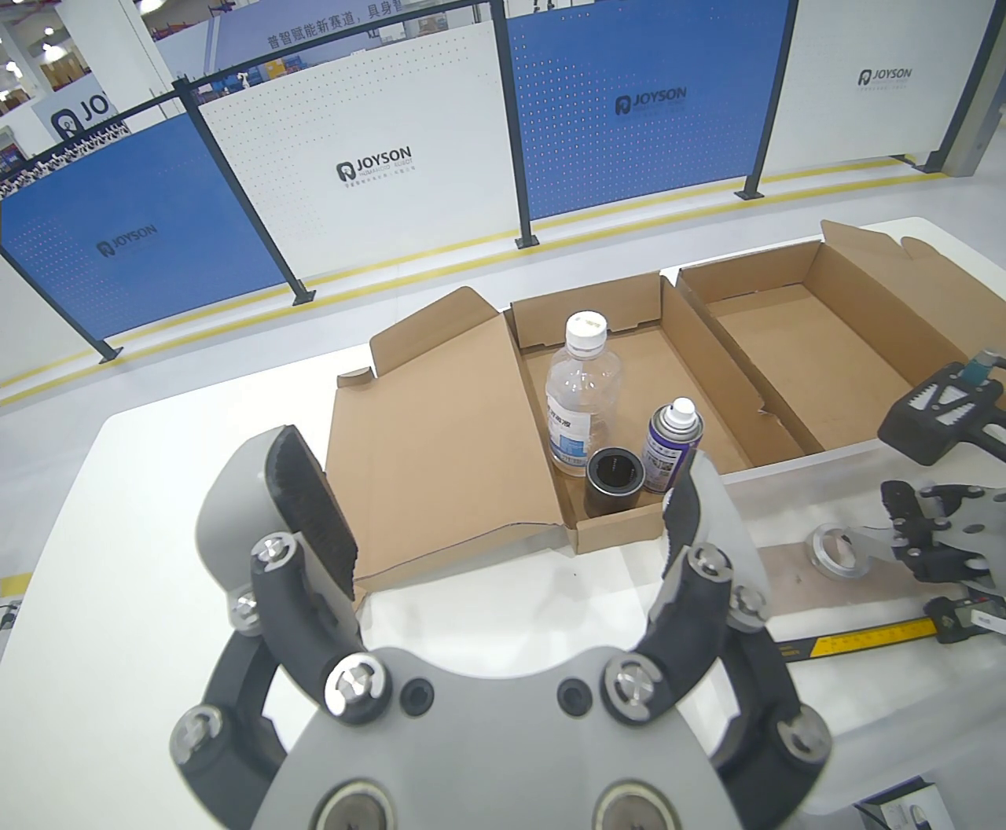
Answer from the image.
- Which direction must the spray can near x=676, y=424 be moved, horizontally, to be centred in the photograph?
- left
- To put the spray can near x=676, y=424 where the cardboard box near x=833, y=327 is, should it go right or left in the photo?
- right
- For the bottle near x=585, y=376 to reach the location of the black cylinder near x=613, y=468, what distances along the camera's left/right, up/down and forward/back are needed?
- right by 3.6 centimetres, down by 7.7 centimetres, forward by 4.4 centimetres
